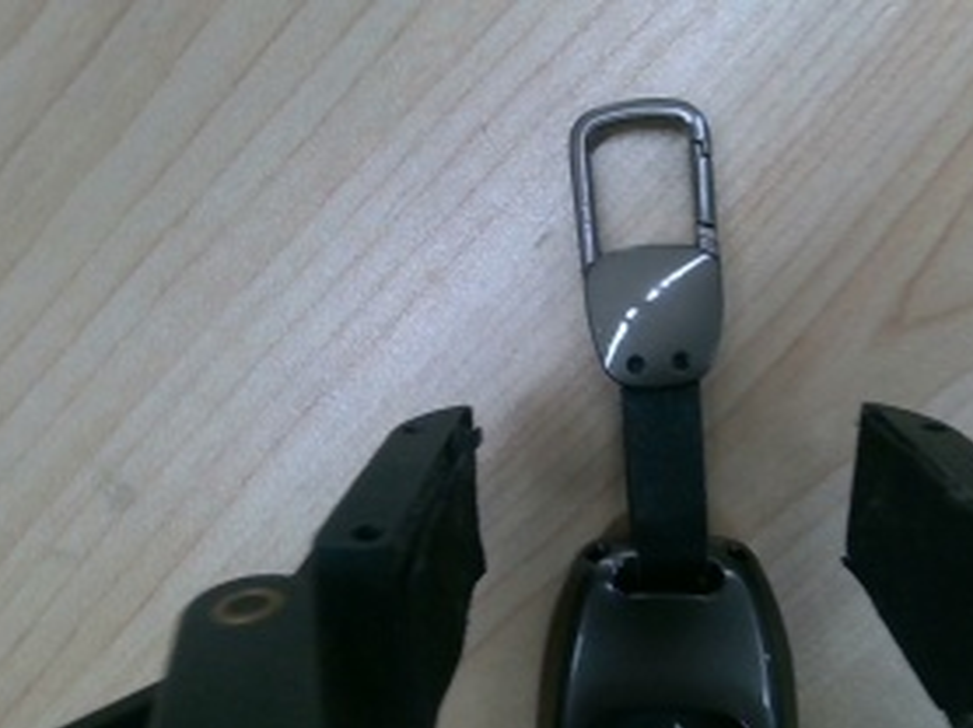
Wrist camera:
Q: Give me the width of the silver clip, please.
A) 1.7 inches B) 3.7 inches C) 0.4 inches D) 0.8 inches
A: D
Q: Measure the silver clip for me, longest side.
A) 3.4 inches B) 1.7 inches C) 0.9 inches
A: B
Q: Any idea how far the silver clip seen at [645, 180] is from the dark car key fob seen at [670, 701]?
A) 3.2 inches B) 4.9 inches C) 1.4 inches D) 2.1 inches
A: A
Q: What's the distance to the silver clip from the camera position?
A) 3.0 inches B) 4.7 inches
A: B
